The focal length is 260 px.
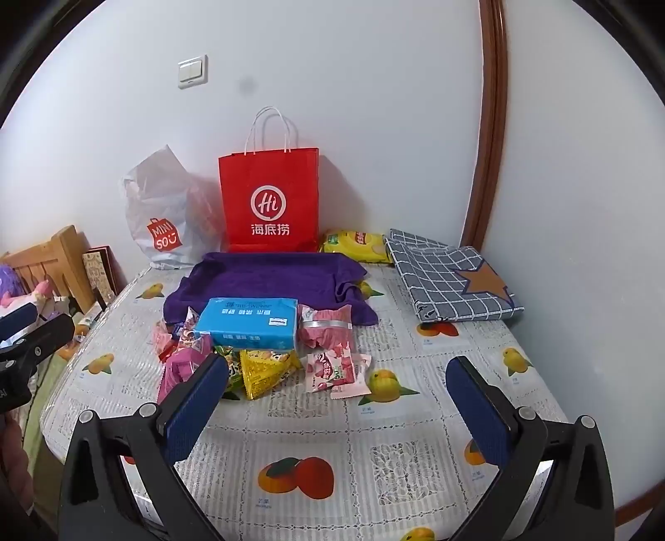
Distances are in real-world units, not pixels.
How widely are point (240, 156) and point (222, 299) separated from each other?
1.042 feet

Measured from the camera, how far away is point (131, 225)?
1.647 ft

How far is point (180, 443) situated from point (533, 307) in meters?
0.62

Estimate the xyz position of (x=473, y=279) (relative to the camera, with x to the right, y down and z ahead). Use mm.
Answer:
(321, -9, 550)

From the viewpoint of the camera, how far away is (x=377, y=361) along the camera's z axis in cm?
37.5

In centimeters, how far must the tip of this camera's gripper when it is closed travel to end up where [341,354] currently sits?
22.3

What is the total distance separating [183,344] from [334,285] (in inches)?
12.46

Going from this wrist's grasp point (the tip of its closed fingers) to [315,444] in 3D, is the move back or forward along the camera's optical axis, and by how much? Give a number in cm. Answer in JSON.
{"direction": "forward", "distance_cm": 12.5}

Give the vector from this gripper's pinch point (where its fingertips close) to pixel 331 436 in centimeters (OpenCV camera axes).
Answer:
(-0.9, 14.4, 13.5)

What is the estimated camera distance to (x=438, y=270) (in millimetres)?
589

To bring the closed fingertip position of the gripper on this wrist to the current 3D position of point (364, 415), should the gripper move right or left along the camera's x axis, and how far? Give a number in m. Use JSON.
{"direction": "right", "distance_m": 0.032}

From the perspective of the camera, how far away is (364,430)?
0.27 metres

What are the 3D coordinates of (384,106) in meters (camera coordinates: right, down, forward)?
(0.116, -0.438, 0.521)

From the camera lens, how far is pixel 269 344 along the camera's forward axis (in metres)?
0.35

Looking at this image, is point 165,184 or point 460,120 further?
point 460,120

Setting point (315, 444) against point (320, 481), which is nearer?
point (320, 481)

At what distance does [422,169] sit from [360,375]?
55.7cm

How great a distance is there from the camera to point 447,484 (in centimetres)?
20.4

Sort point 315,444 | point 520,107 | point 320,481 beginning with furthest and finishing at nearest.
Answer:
point 520,107 → point 315,444 → point 320,481

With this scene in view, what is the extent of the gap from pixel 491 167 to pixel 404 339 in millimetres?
539

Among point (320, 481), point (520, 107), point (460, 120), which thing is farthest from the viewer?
point (460, 120)

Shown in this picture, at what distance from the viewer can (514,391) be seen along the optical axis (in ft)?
0.98

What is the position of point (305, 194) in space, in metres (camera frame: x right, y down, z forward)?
(-0.071, -0.194, 0.538)

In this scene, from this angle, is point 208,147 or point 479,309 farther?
point 208,147

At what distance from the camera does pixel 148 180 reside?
1.369 feet

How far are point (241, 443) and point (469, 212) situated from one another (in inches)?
30.90

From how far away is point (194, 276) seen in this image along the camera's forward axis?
487 mm
